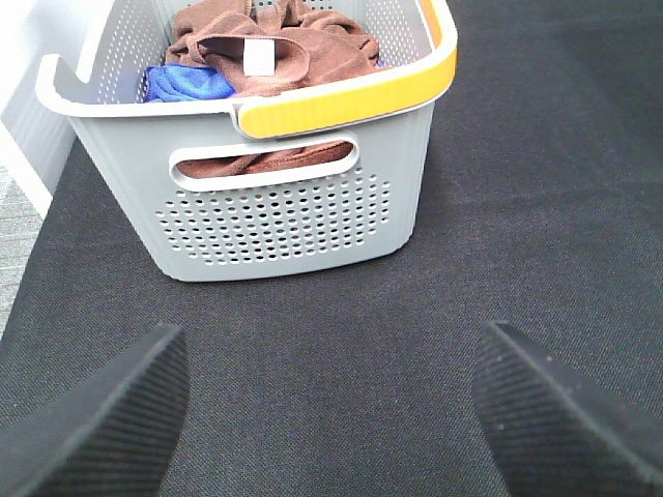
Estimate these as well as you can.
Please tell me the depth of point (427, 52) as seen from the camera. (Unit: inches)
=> 14.6 in.
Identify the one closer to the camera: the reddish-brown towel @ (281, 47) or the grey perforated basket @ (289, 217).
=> The grey perforated basket.
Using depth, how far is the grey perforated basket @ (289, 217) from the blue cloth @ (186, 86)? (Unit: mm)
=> 208 mm.
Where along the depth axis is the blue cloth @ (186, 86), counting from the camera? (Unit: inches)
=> 19.6 in.
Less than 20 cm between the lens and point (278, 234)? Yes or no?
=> No.
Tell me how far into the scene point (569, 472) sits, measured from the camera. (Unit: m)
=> 0.080 m.
